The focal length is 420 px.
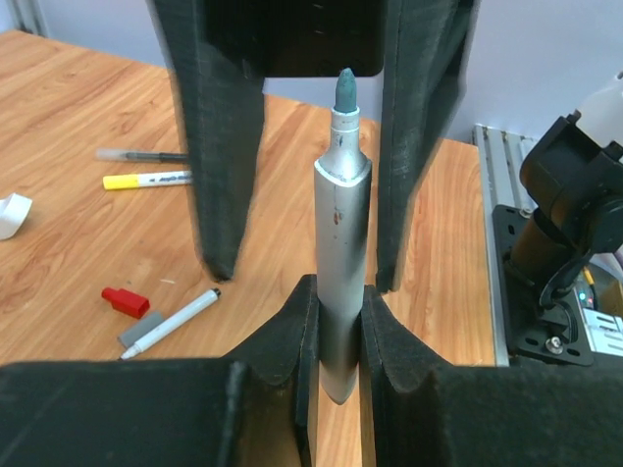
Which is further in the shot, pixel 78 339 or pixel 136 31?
pixel 136 31

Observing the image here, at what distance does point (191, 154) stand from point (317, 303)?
51 millimetres

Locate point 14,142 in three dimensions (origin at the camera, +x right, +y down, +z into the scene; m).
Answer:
(-0.305, -0.093, 0.457)

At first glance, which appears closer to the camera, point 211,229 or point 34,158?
point 211,229

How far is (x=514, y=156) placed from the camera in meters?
0.581

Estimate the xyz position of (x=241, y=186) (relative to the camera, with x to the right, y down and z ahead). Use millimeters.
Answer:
(-16, -11, 100)

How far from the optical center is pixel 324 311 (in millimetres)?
112

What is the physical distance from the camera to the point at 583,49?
533mm

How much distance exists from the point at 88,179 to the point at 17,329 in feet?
0.570

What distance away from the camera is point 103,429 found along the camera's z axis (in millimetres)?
32

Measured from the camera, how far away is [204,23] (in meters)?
0.086

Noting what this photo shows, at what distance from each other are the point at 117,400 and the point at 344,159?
0.062m

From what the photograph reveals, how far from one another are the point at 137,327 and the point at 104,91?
1.247ft

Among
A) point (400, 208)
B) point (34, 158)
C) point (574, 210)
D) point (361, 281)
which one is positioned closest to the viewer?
point (400, 208)

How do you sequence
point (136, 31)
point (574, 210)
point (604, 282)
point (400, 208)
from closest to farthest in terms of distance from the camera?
1. point (400, 208)
2. point (574, 210)
3. point (604, 282)
4. point (136, 31)

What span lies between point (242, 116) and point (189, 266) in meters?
0.280

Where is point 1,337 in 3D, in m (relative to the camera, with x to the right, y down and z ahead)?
(-0.208, 0.070, 0.298)

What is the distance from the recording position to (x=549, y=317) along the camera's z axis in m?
0.351

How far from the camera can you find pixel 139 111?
0.536 m

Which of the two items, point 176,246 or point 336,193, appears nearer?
point 336,193

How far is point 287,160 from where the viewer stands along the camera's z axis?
0.496 m

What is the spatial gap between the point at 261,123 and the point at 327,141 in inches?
16.95

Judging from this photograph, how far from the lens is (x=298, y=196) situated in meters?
0.449
